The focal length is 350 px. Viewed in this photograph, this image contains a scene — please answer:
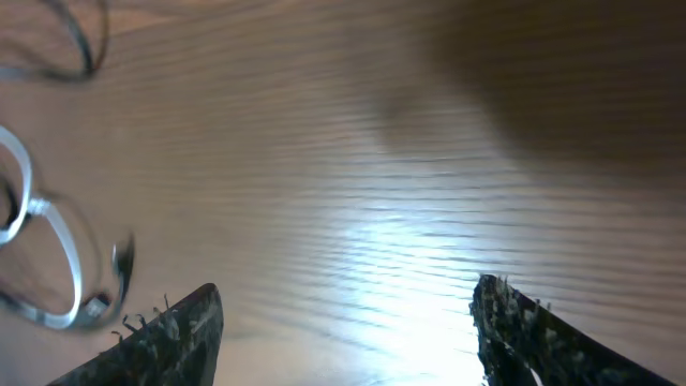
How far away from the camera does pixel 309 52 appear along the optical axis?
0.153 m

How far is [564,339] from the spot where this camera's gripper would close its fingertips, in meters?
0.052

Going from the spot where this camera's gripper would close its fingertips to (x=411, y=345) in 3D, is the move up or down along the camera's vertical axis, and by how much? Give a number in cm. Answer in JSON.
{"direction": "down", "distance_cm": 4.0}

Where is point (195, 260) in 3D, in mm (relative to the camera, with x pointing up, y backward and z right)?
(-42, -212, -88)

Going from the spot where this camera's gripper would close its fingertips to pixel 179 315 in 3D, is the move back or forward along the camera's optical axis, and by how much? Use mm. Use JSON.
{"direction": "back", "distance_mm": 19}

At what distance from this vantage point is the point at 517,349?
77mm

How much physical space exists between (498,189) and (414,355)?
91 millimetres

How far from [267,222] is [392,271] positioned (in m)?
0.070

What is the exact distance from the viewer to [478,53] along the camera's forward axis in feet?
0.422

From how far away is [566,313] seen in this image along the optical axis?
13.9cm

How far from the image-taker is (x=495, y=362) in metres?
0.087

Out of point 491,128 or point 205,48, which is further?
point 205,48

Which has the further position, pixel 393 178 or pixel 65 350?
pixel 65 350

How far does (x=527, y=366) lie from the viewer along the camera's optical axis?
74 mm

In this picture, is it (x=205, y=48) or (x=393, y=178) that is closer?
(x=393, y=178)

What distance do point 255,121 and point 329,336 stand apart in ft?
0.390

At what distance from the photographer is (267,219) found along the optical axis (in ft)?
0.603

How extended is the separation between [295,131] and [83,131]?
157 millimetres

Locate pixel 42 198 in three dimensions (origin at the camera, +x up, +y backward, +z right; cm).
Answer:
(-0.6, -25.8, -22.3)

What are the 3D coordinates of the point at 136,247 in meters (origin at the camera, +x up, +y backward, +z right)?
(-0.037, -0.230, -0.135)

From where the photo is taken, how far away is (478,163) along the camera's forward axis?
138 mm

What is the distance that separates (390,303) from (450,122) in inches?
3.51

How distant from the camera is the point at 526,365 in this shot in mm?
74

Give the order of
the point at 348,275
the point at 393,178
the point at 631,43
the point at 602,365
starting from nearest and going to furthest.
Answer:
the point at 602,365 < the point at 631,43 < the point at 393,178 < the point at 348,275

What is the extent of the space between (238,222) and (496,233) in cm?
13.0

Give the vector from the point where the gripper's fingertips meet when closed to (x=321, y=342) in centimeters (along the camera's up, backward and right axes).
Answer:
(-4.8, -9.5, -1.0)

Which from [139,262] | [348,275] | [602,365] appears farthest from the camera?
[139,262]
